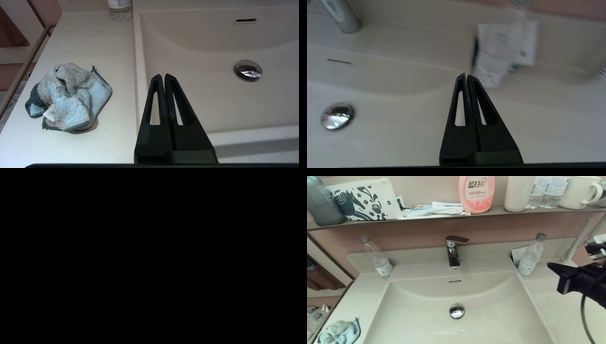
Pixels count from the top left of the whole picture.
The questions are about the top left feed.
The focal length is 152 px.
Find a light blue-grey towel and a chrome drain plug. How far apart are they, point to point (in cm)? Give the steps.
Light blue-grey towel: pixel (67, 96), depth: about 23.5 cm
Chrome drain plug: pixel (248, 70), depth: about 38.5 cm
Gap in the image plane: about 38.4 cm
Depth gap = 38.5 - 23.5 = 15.0 cm
Total distance = sqrt(gap in the image plane^2 + depth gap^2) = sqrt(38.4^2 + 15.0^2) = 41.2 cm
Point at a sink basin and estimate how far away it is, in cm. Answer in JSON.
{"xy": [198, 93], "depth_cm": 33.8}
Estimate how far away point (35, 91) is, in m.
0.258
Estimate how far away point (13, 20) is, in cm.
49.8
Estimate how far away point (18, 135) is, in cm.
24.1
